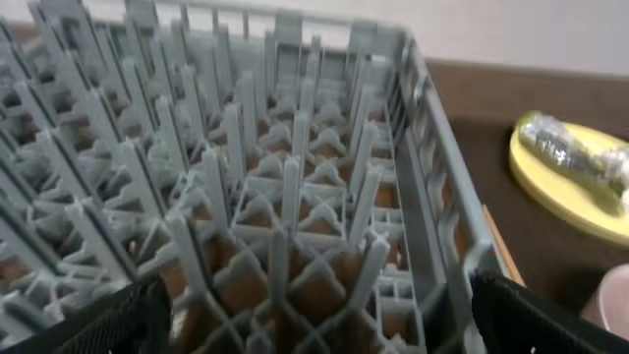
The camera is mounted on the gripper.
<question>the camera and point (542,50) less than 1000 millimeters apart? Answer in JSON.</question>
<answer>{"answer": true}</answer>
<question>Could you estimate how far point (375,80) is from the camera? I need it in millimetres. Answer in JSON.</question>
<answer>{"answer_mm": 427}</answer>
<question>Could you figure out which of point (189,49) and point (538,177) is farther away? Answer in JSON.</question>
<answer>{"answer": "point (189,49)"}</answer>
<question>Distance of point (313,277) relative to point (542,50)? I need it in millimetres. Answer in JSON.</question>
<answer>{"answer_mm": 604}</answer>
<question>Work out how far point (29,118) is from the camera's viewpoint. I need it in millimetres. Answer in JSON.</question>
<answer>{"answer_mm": 346}</answer>
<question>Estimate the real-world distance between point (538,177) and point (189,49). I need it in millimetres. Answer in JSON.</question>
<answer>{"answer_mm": 450}</answer>
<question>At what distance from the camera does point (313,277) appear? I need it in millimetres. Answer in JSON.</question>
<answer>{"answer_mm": 243}</answer>
